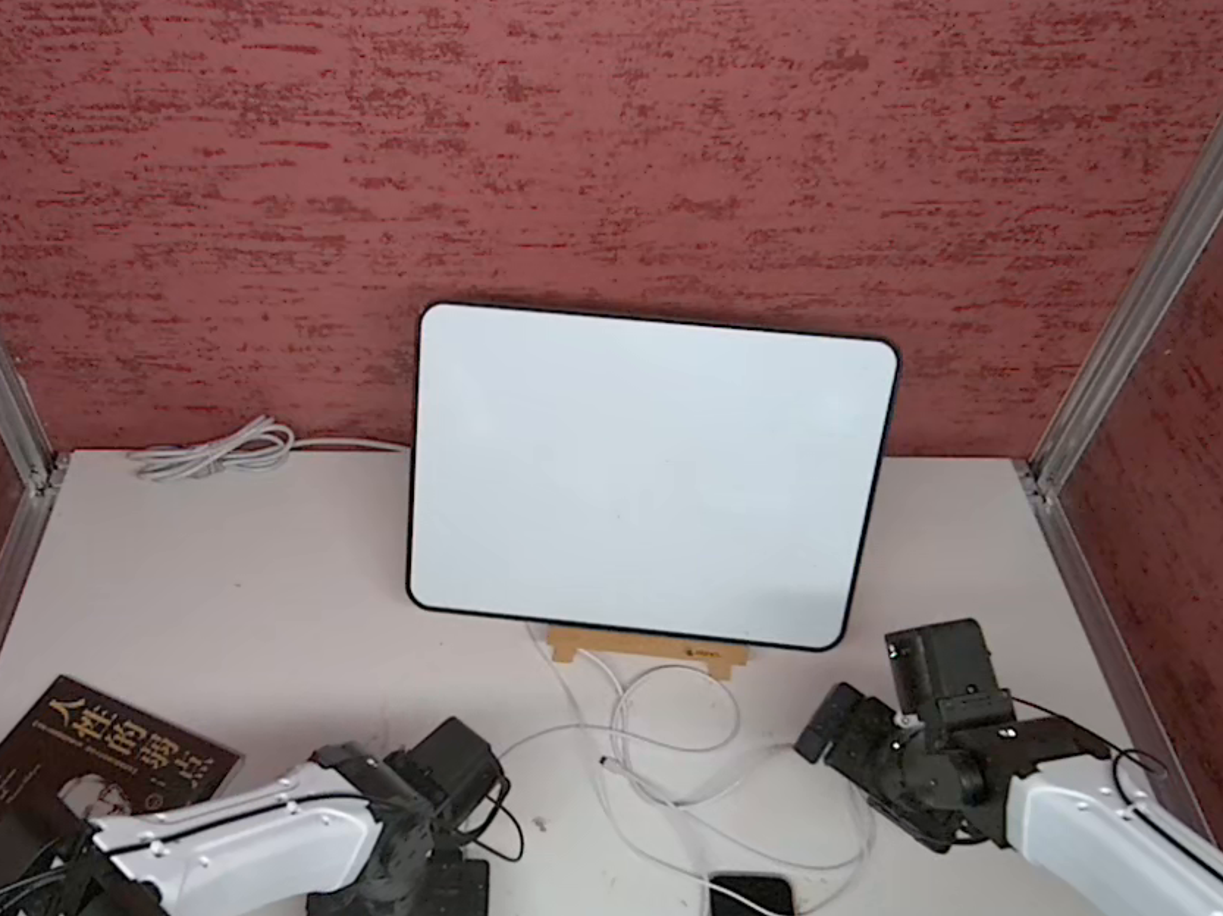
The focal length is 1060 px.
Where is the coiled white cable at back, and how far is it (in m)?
(160, 463), 1.195 m
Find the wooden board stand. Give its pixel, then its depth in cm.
(720, 656), 101.1 cm
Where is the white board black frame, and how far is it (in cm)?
(708, 480), 96.7 cm
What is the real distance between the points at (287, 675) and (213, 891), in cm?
53.3
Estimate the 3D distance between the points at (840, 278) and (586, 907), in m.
0.667
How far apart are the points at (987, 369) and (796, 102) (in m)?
0.419
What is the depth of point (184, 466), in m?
1.188
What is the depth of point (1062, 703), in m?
0.797
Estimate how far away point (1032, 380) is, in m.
1.187
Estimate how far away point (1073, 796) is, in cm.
58.3
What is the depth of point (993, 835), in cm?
62.9
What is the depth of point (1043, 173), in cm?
99.6
